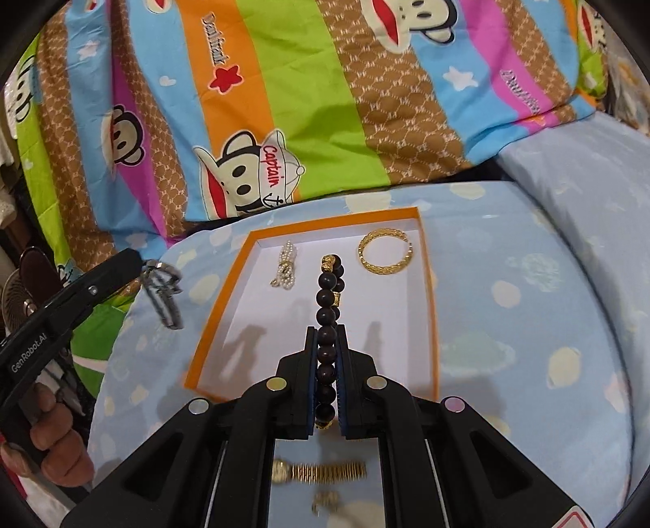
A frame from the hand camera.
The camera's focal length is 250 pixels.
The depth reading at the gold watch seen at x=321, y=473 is fourteen centimetres.
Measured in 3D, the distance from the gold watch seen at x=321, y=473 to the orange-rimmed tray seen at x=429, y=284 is eighteen centimetres.
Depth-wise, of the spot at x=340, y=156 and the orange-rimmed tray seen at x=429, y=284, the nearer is the orange-rimmed tray seen at x=429, y=284.
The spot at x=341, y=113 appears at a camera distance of thirty-six centimetres.
